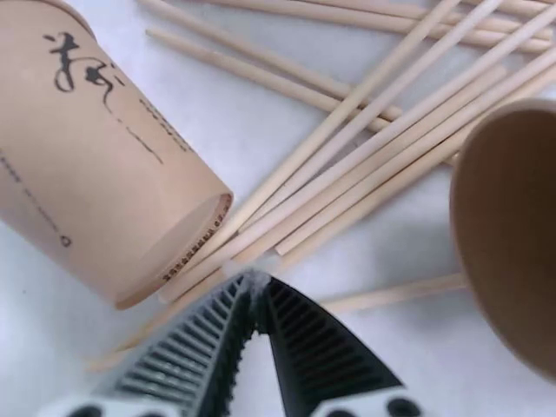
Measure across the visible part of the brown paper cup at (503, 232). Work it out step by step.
True span ≈ 6.5 cm
Opposite edges: (503, 108), (503, 339)
Span in pixels = 339 − 108 = 231 px
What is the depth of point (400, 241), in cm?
14.6
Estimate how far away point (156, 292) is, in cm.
15.2
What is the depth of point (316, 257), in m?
0.149
